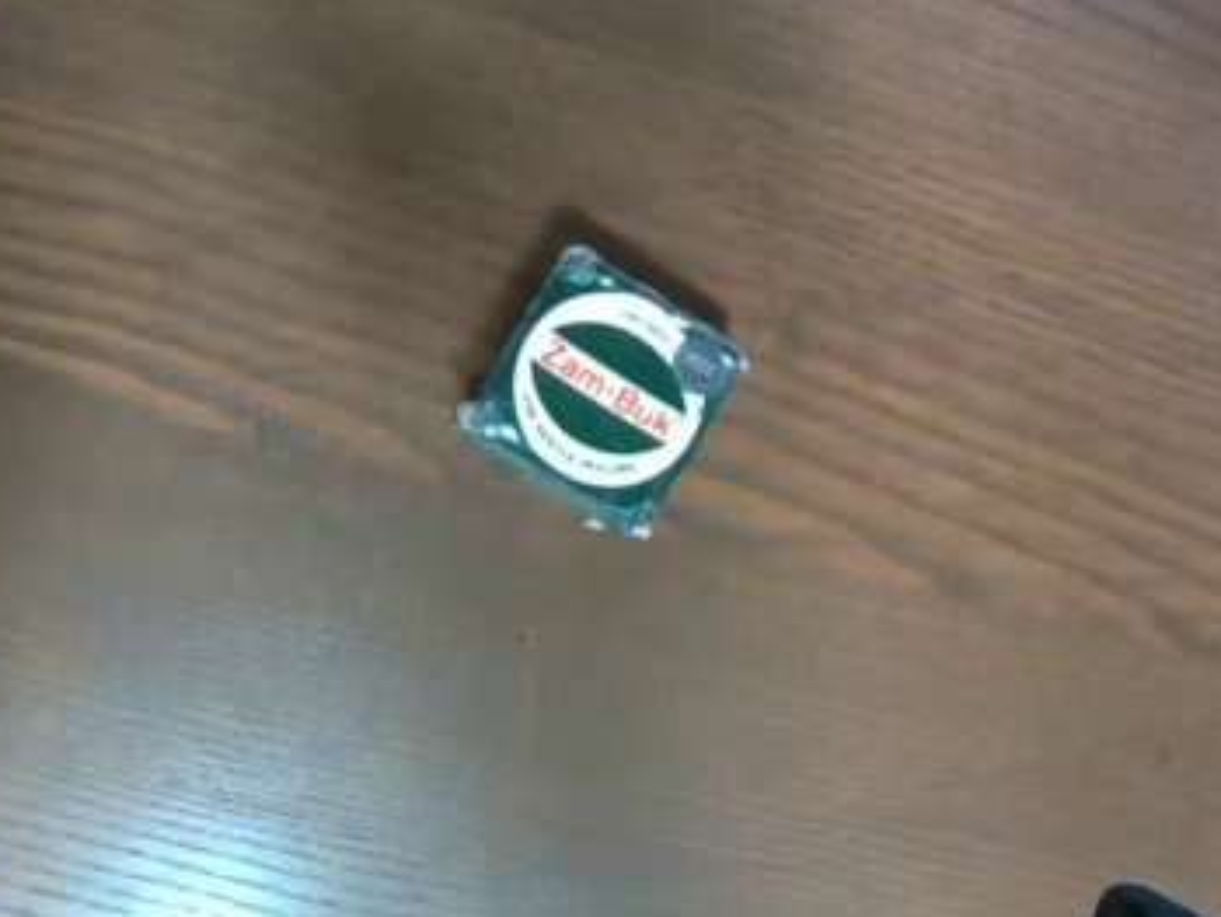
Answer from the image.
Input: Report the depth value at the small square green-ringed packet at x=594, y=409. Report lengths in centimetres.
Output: 32.4 centimetres
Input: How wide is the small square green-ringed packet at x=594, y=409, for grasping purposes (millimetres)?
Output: 62 millimetres
